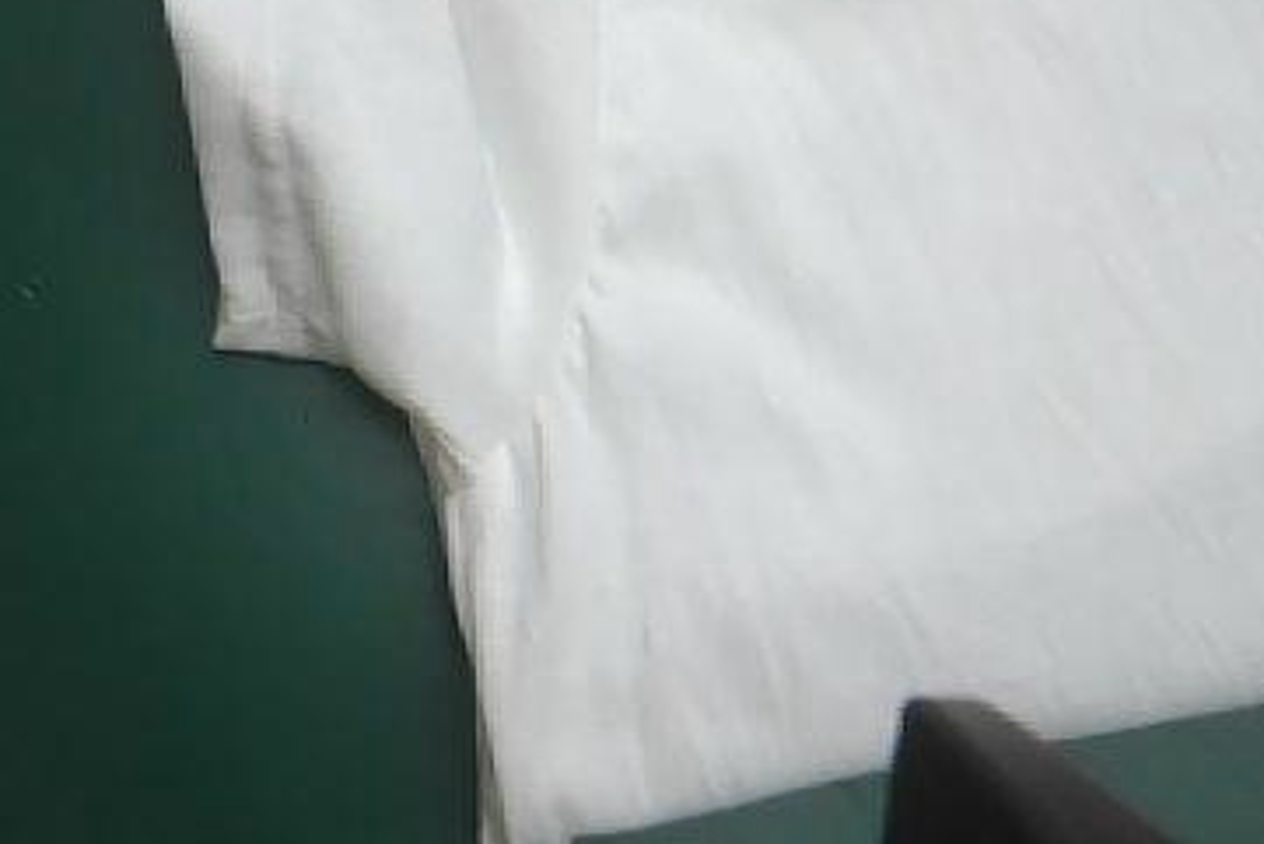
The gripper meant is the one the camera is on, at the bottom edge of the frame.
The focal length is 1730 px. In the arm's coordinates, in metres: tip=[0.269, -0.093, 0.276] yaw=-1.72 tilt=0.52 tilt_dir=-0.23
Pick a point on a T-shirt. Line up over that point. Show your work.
T-shirt: at (884, 103)
Where the gripper would land: (369, 706)
Offset right in the image ≈ 0.103 m
Offset up in the image ≈ 0.113 m
Image right, in the arm's axes = (cos(yaw), sin(yaw)) = (cos(-1.72), sin(-1.72)) = (-0.149, -0.989)
Image up, in the arm's axes = (-sin(yaw), cos(yaw)) = (0.989, -0.149)
Move = offset right × image right + offset up × image up = 0.103 × (-0.149, -0.989) + 0.113 × (0.989, -0.149) = (0.096, -0.119) m
Target = tip + move = (0.269, -0.093) + (0.096, -0.119) = (0.365, -0.212) m
Length of the move = √(0.096² + (-0.119)²) = 0.153 m
Lined up before moving (within 0.02 m)? 0.153 ≥ 0.02, so no
